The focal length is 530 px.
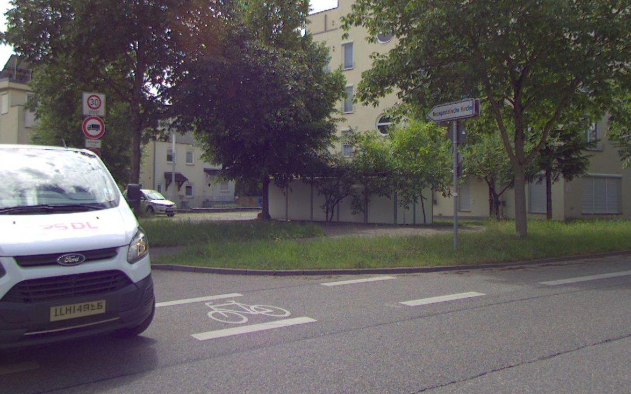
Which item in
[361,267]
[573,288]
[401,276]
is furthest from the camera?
[361,267]

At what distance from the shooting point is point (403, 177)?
23289 mm

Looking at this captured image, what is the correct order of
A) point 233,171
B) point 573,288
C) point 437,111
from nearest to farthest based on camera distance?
point 573,288 → point 437,111 → point 233,171

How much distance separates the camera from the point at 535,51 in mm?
14088

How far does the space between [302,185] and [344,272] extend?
49.9 feet

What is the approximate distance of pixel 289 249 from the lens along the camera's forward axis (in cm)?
1035

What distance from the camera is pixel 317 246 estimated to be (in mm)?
11030

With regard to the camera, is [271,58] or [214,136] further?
[214,136]

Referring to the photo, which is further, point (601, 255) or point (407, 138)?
point (407, 138)

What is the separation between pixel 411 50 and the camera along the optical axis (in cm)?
1084

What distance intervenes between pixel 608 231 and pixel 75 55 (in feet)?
49.0

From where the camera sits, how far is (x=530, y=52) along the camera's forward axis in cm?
1509

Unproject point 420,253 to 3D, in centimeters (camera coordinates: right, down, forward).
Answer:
(200, 104, 1073)

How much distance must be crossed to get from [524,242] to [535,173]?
47.6 ft

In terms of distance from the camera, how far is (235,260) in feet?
32.3

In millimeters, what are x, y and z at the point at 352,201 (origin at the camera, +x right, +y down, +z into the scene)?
(1478, 160, 22288)

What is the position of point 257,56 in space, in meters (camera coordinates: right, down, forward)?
(-1.63, -3.77, 14.51)

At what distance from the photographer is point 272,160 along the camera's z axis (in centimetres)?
2135

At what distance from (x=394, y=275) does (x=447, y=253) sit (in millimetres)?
2202

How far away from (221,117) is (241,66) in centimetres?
714

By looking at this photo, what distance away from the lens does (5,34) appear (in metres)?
13.0

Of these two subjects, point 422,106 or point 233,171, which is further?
point 233,171

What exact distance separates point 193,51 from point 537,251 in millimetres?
9922
